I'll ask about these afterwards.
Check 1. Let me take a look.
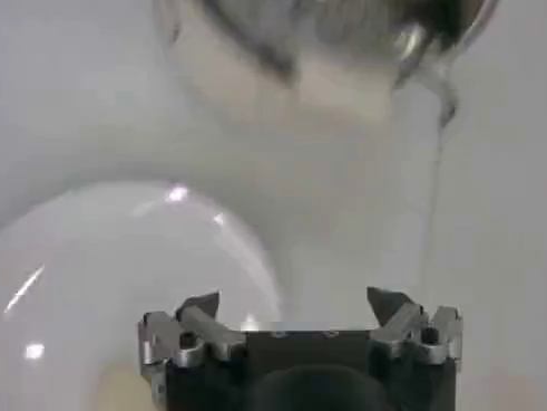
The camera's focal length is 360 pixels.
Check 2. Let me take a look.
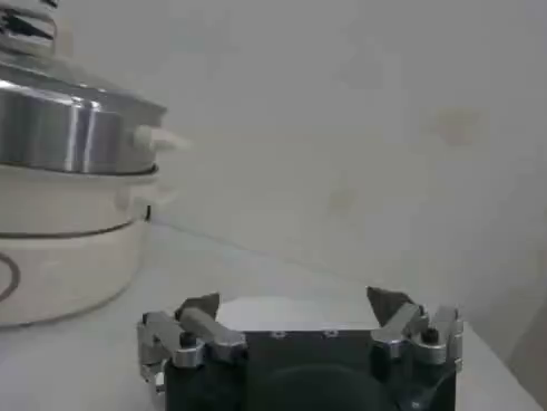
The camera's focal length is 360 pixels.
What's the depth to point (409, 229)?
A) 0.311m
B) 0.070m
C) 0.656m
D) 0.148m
C

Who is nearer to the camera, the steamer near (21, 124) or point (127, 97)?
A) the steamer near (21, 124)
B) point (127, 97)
A

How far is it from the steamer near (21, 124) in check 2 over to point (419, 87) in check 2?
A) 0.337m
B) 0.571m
B

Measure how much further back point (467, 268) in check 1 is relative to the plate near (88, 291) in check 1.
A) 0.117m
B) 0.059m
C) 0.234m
A

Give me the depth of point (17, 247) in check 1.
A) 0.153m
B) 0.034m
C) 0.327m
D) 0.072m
C

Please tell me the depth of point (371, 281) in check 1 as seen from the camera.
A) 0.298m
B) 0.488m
B

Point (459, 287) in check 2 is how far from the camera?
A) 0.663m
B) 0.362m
A

